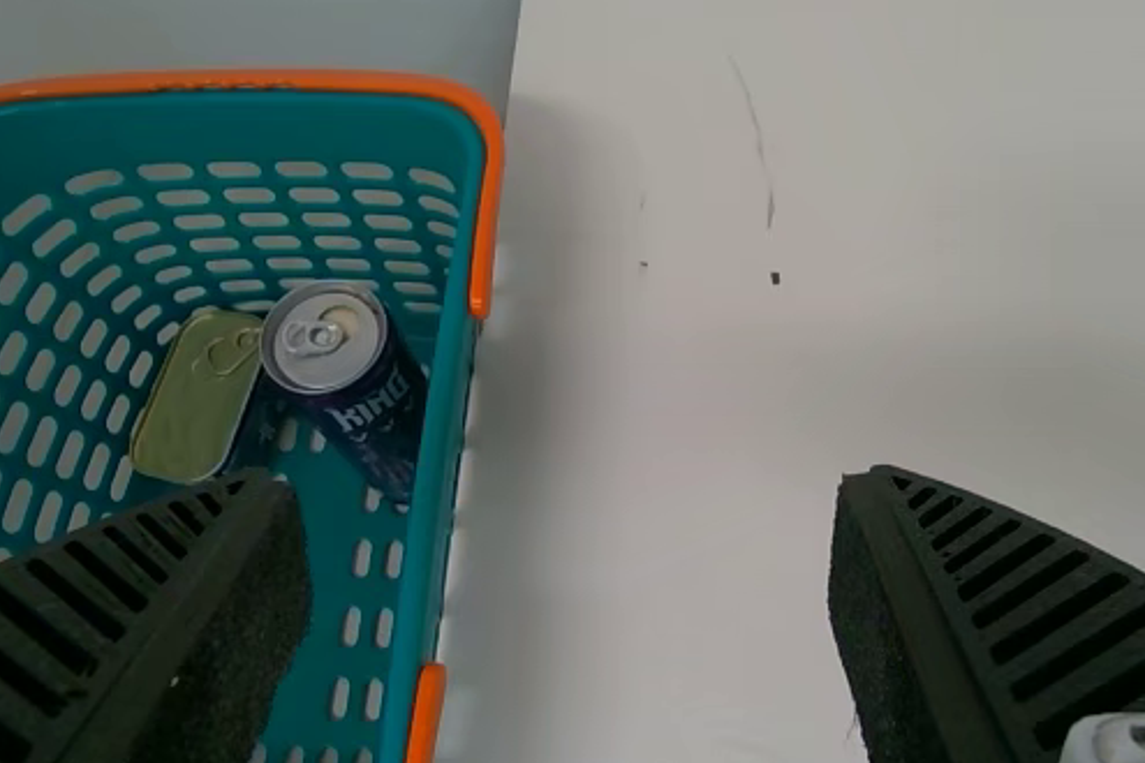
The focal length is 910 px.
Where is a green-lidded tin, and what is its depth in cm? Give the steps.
Pixel: (209, 415)
Edges: (152, 392), (277, 404)
Apparent size = √((277 - 152)² + (404 - 392)²) = 126 px
Real size ≈ 6.6 cm
Depth = focal length × real size / apparent size = 910 × 6.6 / 126 = 47.7 cm
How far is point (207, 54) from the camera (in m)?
0.581
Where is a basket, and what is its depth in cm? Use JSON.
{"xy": [70, 216], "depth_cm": 44.4}
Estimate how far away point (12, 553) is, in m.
0.419
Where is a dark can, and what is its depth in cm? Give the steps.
Pixel: (334, 350)
Edges: (319, 425), (403, 343)
Apparent size = √((403 - 319)² + (425 - 343)²) = 117 px
Real size ≈ 5.1 cm
Depth = focal length × real size / apparent size = 910 × 5.1 / 117 = 39.7 cm
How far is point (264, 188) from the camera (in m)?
0.448
